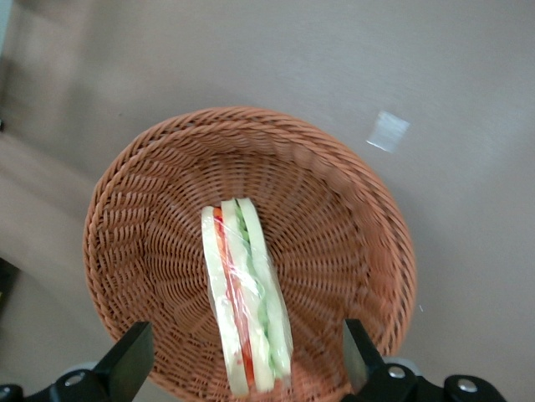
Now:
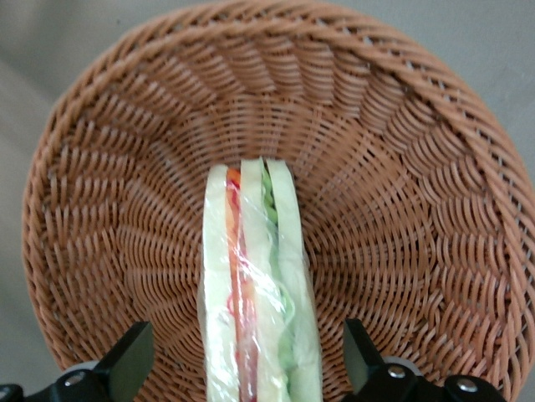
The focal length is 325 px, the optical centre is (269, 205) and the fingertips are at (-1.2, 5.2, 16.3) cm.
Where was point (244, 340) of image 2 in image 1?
[238, 312]
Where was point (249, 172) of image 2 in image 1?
[227, 209]
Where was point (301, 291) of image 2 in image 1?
[268, 279]
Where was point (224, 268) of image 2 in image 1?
[220, 273]
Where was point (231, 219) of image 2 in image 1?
[220, 242]
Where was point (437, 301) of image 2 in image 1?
[366, 270]
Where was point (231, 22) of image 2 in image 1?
[199, 124]
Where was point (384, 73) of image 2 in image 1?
[296, 143]
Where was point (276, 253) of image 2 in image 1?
[250, 259]
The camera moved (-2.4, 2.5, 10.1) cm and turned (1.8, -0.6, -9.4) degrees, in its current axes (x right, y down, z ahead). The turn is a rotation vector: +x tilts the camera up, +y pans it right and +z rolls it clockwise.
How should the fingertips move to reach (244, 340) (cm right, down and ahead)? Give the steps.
Match in image 1: (238, 312)
Lens distortion: small
Corrected for the turn = (238, 312) rotated by (-1.8, 0.6, 9.4) degrees = (223, 317)
Shift in y = 317 - 340 = -23 px
Pixels from centre = 317 - 205 = 112 px
Depth = (focal length * move down - pixels from centre * move ahead) / shift = (325 * 2.5 - 112 * 10.1) / (-23) = (812.5 - 1131.2) / (-23) = -318.7 / (-23) = 13.9 cm
Right of the camera = (x - centre x) * depth / focal length = (244 - 269) * 13.9 / 325 = -1.1 cm
Down from the camera = (y - centre y) * depth / focal length = (340 - 205) * 13.9 / 325 = 5.8 cm
From the fingertips = (right, down, depth) - fingertips = (-1.1, 5.8, 13.9) - (-1.2, 5.2, 16.3) = (0.1, 0.6, -2.4) cm
Between the fingers? maybe
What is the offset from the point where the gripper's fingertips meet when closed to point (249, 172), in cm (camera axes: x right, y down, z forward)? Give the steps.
Match in image 1: (227, 209)
Lens distortion: small
Corrected for the turn = (227, 209) rotated by (-1.8, 0.6, 9.4) degrees = (229, 213)
Shift in y = 213 - 172 = 41 px
Pixels from centre = 213 - 205 = 8 px
Depth = (focal length * move down - pixels from centre * move ahead) / shift = (325 * 2.5 - 8 * 10.1) / 41 = (812.5 - 80.8) / 41 = 731.7 / 41 = 17.8 cm
Right of the camera = (x - centre x) * depth / focal length = (249 - 269) * 17.8 / 325 = -1.1 cm
Down from the camera = (y - centre y) * depth / focal length = (172 - 205) * 17.8 / 325 = -1.8 cm
From the fingertips = (right, down, depth) - fingertips = (-1.1, -1.8, 17.8) - (-1.2, 5.2, 16.3) = (0.1, -7.0, 1.5) cm
Between the fingers? no
